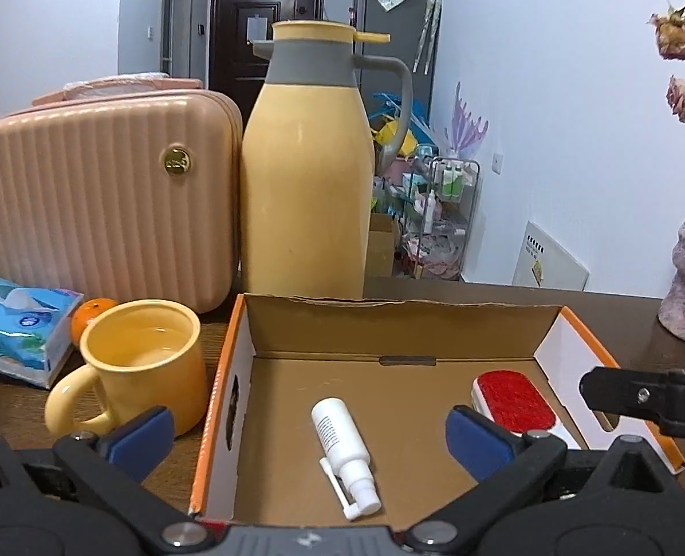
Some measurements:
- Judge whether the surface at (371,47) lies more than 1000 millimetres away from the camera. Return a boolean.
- True
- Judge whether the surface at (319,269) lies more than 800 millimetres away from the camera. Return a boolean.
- False
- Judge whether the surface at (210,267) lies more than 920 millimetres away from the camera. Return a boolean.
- False
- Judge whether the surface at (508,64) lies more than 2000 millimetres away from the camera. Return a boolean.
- False
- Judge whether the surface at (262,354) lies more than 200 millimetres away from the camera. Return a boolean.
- True
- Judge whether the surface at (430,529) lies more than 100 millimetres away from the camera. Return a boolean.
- False
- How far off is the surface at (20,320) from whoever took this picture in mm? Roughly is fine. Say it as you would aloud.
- Three hundred six millimetres
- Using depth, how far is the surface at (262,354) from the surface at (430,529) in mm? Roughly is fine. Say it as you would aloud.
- Three hundred fifty-three millimetres
